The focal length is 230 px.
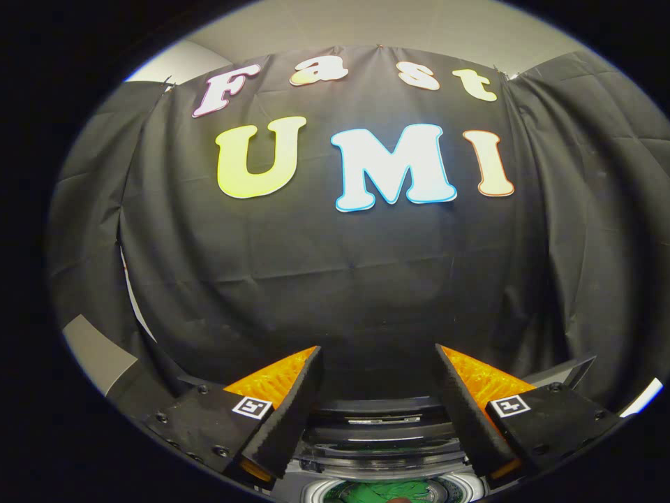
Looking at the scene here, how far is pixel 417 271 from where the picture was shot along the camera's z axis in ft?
2.042

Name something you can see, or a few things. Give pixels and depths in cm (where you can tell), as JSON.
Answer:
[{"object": "black cloth wall", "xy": [376, 280], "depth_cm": 63.0}, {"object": "washing machine", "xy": [380, 427]}, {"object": "pale strip", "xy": [642, 398]}]

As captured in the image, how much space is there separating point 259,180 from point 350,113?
37.1cm

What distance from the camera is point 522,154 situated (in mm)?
576

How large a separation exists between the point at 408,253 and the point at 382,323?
0.254 metres

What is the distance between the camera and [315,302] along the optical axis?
0.647 metres

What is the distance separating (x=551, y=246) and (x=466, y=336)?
0.465 m

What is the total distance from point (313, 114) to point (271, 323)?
0.770m

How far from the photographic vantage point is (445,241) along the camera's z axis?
613 millimetres

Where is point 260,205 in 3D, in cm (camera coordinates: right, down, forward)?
(-22.4, -15.5, 63.9)

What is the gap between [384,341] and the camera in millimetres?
646

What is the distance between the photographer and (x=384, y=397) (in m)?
0.670

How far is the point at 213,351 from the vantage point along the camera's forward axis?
683 millimetres

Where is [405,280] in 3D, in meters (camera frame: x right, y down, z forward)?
(0.199, 0.095, 0.626)

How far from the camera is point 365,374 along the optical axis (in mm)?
661
